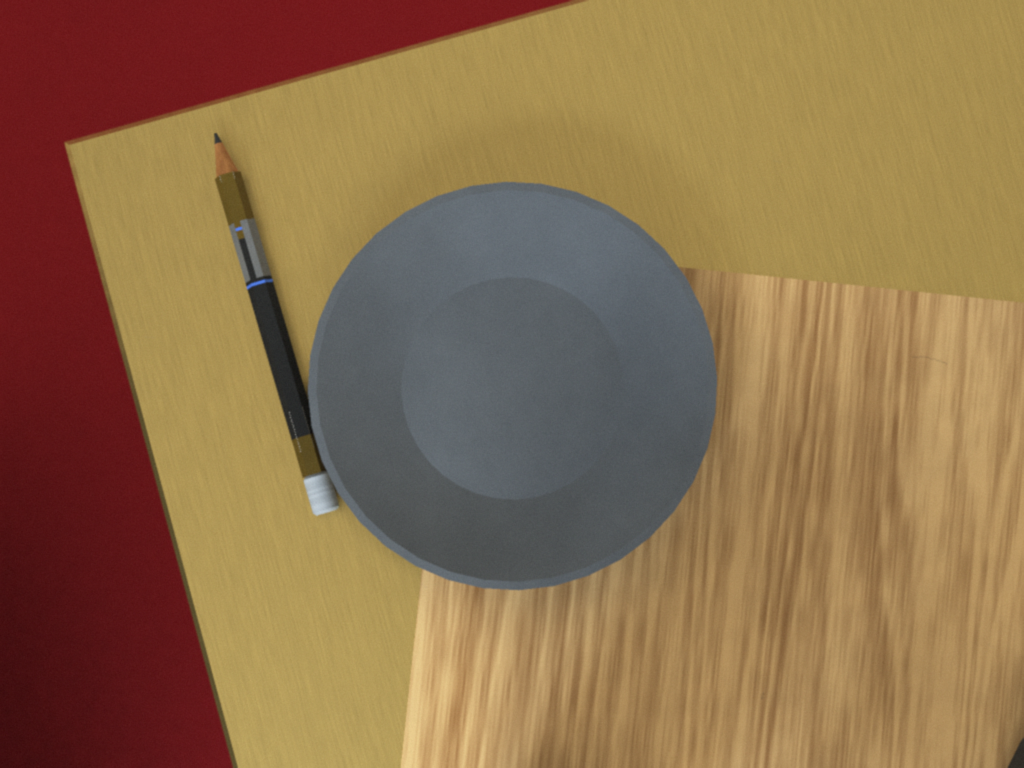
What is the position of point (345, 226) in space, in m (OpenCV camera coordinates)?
(-0.061, -0.058, 0.757)

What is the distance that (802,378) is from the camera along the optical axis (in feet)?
2.470

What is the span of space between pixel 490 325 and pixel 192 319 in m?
0.109

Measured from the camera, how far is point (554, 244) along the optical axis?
0.744 m

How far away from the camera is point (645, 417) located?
29.27 inches

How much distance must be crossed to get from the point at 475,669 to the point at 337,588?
58mm

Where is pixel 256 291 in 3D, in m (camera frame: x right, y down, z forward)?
(-0.092, -0.033, 0.747)

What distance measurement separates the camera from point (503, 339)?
75.0cm

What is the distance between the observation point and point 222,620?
2.457 feet

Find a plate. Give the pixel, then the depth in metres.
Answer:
(512,386), 0.749 metres

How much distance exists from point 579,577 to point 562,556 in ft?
0.034

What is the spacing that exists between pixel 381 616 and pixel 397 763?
53 mm

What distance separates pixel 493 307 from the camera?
0.751 metres

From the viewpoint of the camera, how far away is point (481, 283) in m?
0.752

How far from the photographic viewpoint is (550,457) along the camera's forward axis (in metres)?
0.748
